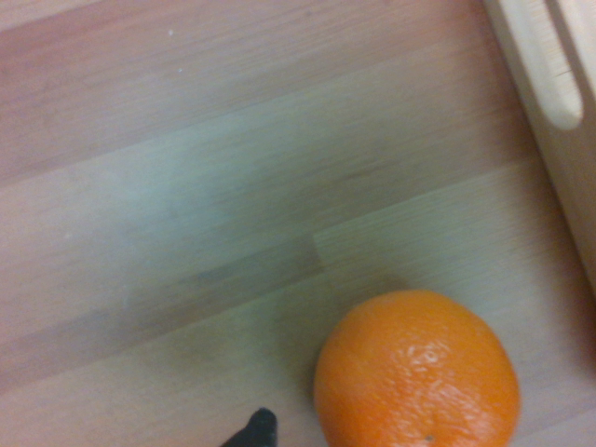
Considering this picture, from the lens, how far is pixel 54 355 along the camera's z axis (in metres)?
0.172

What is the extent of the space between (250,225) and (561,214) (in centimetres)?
10.2

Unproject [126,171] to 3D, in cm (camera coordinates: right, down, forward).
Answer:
(-5.2, -1.4, 17.1)

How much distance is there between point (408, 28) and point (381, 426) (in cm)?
12.0

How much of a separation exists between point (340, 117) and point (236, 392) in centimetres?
9.2

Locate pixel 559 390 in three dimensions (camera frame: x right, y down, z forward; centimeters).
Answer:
(8.6, 5.7, 18.9)

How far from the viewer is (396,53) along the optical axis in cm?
18.0

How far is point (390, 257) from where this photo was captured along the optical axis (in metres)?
0.182

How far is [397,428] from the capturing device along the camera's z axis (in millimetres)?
140

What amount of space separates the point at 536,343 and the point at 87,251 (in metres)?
0.146

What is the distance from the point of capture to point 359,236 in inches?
7.08

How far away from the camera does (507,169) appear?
185 millimetres

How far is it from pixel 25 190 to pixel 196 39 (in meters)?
0.068

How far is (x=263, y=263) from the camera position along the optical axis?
0.579 feet

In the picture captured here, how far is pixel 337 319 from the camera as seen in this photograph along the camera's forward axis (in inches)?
7.12

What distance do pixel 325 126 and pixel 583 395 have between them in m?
0.124

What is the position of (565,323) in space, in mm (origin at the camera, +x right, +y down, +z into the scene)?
(88, 35, 189)

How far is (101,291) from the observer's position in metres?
0.171
